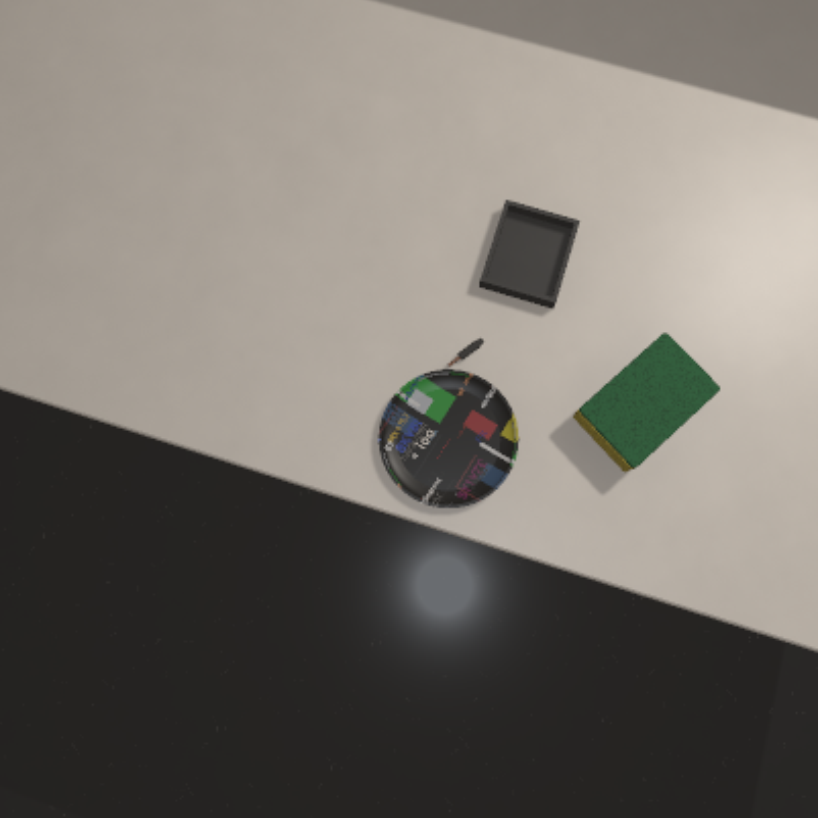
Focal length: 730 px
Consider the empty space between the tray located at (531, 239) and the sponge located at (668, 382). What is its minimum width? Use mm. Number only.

91

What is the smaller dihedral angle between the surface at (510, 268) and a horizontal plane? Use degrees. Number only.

0

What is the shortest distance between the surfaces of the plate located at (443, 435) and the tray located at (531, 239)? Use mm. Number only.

90

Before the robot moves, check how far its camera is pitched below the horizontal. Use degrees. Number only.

79

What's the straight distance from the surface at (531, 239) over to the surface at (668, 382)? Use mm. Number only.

198

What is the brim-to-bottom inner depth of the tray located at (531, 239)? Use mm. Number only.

14

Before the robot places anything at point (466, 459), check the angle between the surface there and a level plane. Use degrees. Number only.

0

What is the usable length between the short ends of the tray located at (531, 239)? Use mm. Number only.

82

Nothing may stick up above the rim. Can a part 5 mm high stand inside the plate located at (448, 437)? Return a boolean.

True

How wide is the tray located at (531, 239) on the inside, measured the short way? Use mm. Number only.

68

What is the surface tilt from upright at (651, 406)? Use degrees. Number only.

90

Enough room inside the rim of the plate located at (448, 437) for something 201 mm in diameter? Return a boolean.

False

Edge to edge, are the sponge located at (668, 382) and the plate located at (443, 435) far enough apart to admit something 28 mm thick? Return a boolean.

True

